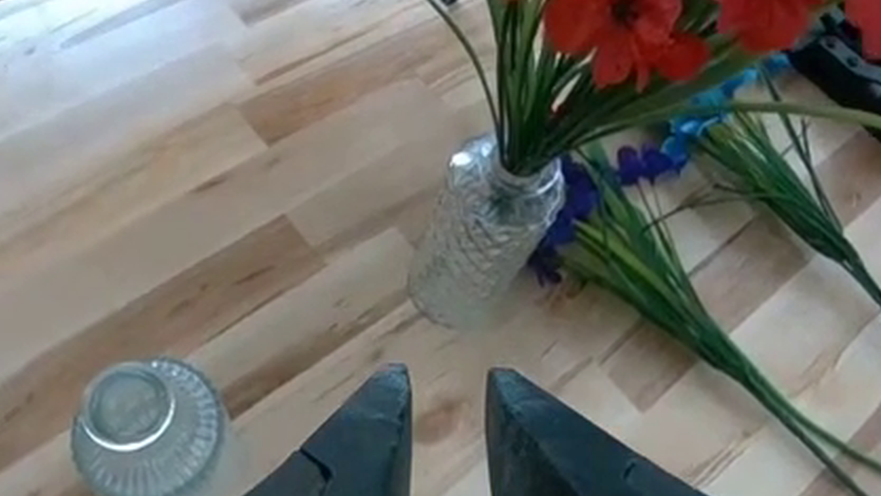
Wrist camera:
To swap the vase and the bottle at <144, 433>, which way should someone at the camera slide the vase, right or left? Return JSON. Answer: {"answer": "left"}
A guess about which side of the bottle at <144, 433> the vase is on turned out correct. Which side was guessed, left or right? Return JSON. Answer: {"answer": "right"}
